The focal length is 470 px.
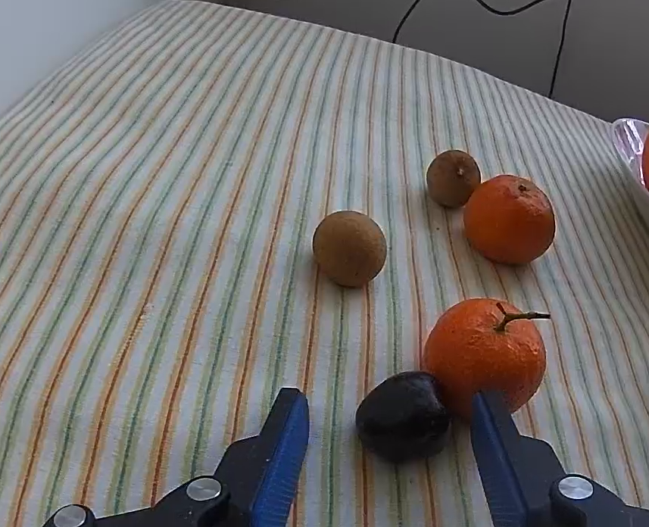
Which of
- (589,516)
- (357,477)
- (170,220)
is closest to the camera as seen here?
(589,516)

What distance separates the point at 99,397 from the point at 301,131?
159 millimetres

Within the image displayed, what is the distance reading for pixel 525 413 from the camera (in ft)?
0.447

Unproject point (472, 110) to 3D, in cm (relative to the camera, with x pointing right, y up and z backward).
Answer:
(9.3, 10.0, -27.8)

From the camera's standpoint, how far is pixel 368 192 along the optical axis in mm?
203

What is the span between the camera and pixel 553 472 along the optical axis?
7.6cm

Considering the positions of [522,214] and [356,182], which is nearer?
[522,214]

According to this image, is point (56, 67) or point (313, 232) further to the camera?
point (56, 67)

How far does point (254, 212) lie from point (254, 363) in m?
0.066

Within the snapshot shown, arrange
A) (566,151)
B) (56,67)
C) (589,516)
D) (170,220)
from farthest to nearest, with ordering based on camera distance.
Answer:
(566,151), (56,67), (170,220), (589,516)

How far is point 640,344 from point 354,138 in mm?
169

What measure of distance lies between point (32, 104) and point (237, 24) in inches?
6.45

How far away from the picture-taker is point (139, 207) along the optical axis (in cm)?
16.8

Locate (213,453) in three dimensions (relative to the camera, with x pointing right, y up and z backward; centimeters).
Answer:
(-3.0, -4.9, -11.3)

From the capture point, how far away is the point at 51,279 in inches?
5.48

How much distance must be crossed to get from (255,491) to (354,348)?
0.072 metres

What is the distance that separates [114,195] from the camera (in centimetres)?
16.9

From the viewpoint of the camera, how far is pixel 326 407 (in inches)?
5.11

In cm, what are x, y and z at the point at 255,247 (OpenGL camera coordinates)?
(-2.5, 0.6, -16.6)

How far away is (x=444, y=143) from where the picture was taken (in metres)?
0.247

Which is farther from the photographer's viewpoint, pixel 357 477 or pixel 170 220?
pixel 170 220

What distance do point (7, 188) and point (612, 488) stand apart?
0.253 meters

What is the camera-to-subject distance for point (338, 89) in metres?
0.262
